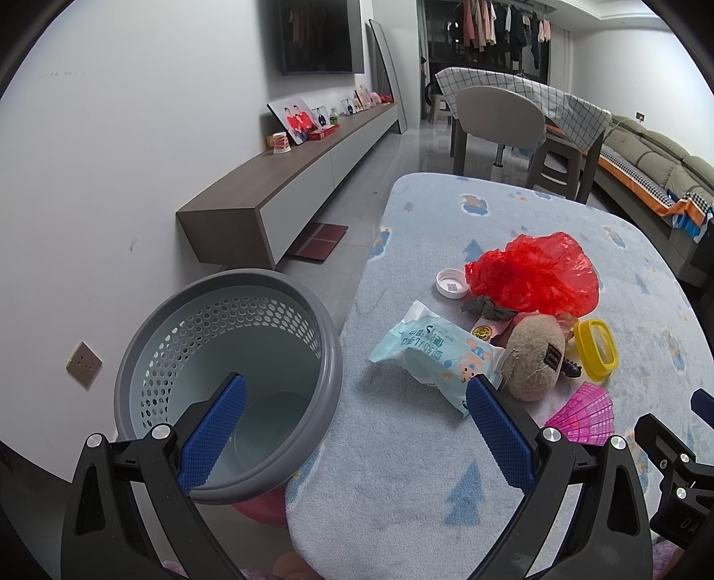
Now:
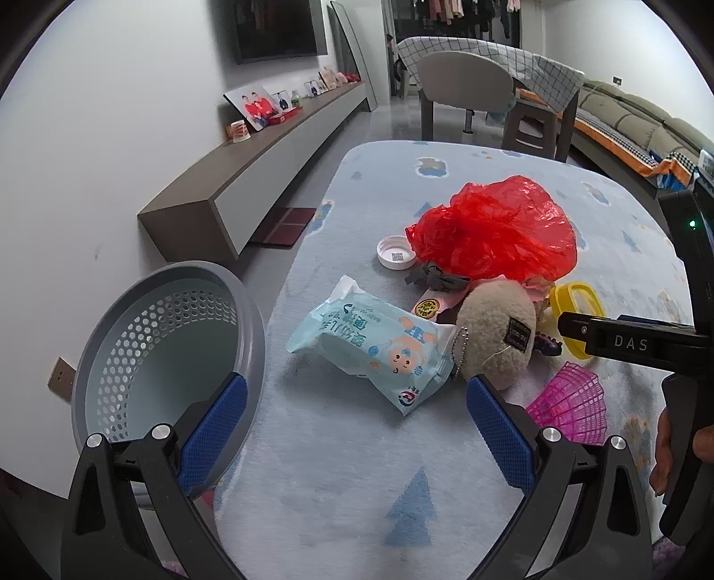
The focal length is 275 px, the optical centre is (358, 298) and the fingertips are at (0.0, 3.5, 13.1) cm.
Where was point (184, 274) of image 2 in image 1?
[248, 280]
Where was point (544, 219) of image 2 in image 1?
[577, 269]
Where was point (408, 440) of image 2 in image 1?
[464, 438]
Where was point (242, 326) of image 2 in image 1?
[324, 336]
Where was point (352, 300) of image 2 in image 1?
[431, 323]
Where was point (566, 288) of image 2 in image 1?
[586, 324]
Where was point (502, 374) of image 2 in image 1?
[539, 387]
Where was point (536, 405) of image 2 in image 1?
[560, 414]
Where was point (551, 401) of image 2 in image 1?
[572, 410]
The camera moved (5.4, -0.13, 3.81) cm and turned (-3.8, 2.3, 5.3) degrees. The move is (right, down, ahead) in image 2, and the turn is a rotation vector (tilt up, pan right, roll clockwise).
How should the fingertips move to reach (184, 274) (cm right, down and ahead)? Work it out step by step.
Same point in image 1: (248, 280)
Lens distortion: too large to triangulate
Depth by eye ≈ 27.0 cm
Right of the camera ≈ -20.0 cm
Down from the camera ≈ -2.9 cm
Offset = (right, down, depth) - fingertips = (-20.0, -2.9, 27.0) - (0.0, 3.5, 13.1) = (-20.0, -6.4, 13.9) cm
Would the fingertips close on that exact spot? no
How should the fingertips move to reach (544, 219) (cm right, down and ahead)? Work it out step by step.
Same point in image 1: (577, 269)
Lens distortion: too large to triangulate
Depth by eye ≈ 15.1 cm
Right of the camera ≈ 12.8 cm
Down from the camera ≈ -5.4 cm
Offset = (right, down, depth) - fingertips = (12.8, -5.4, 15.1) - (0.0, 3.5, 13.1) = (12.8, -8.9, 2.0) cm
Would the fingertips close on that exact spot? no
